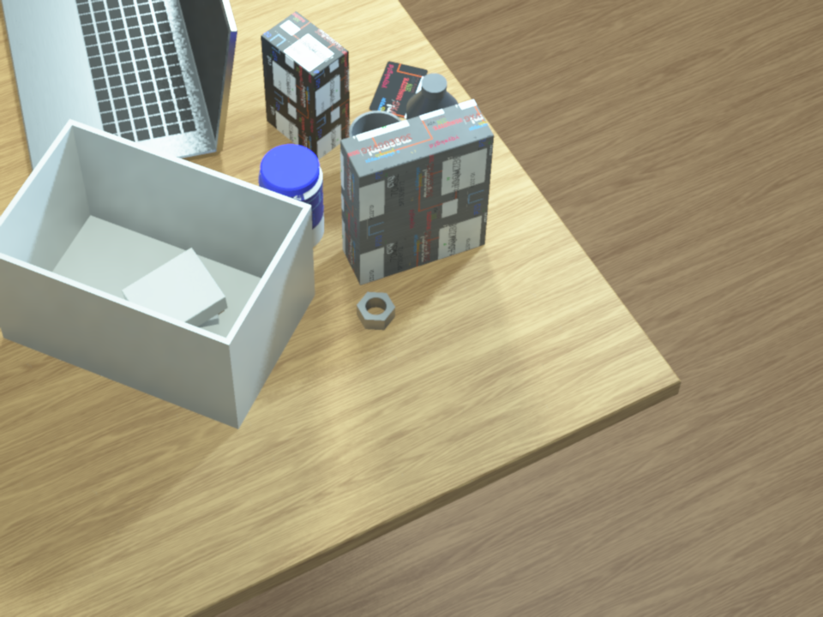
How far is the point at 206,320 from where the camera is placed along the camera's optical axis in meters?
2.075

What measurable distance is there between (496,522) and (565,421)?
3.262 feet

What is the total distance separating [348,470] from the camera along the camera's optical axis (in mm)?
2043

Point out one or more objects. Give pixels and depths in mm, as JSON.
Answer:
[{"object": "box", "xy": [179, 290], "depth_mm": 2049}]

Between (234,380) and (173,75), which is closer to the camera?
(234,380)

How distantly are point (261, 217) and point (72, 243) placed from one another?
26.6 centimetres

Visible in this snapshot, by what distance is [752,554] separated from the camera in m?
3.027

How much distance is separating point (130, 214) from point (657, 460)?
1.245 metres

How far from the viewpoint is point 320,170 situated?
214.6 centimetres

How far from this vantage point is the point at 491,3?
3.715m

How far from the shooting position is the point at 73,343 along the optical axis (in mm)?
2073

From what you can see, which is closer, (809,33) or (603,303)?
(603,303)

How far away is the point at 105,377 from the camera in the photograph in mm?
2106

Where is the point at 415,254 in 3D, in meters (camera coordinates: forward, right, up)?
(2.179, 0.005, 0.063)

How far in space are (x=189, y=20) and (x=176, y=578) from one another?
75.6cm

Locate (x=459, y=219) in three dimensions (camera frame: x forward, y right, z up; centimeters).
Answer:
(215.8, 5.5, 10.3)

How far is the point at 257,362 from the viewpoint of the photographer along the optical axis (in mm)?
2051
